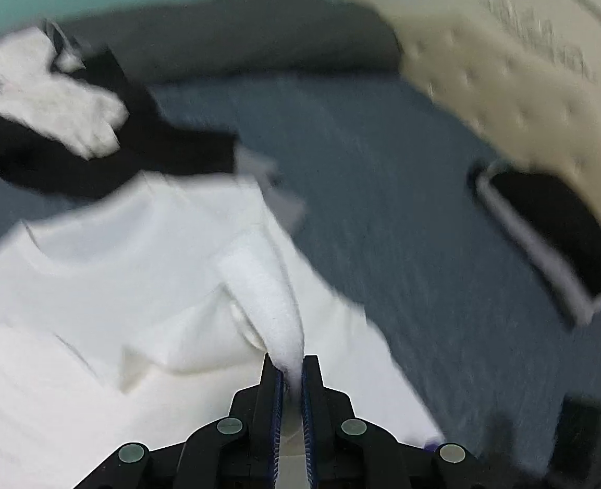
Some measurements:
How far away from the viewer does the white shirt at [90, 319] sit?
It's 25.8 centimetres away.
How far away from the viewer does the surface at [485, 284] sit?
It's 43.4 centimetres away.
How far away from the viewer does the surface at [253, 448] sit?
It's 6.8 centimetres away.
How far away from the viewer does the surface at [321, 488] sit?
It's 5.9 centimetres away.
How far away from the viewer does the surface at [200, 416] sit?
It's 23.3 centimetres away.
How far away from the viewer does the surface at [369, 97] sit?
It's 77.4 centimetres away.
